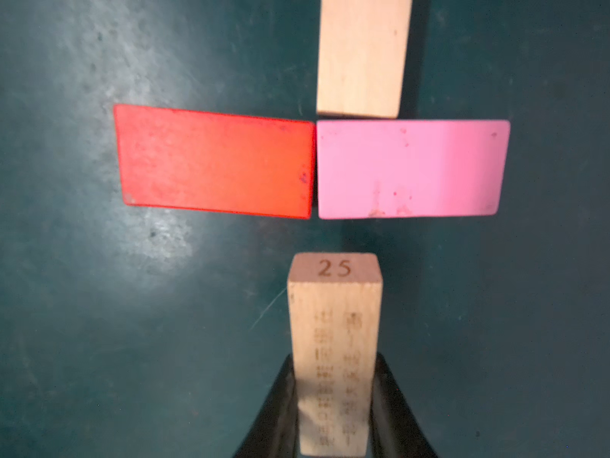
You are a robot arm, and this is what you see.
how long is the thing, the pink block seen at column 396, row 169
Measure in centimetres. 6.5
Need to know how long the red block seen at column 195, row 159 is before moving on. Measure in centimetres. 6.1
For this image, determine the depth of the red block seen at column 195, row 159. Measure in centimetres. 8.2
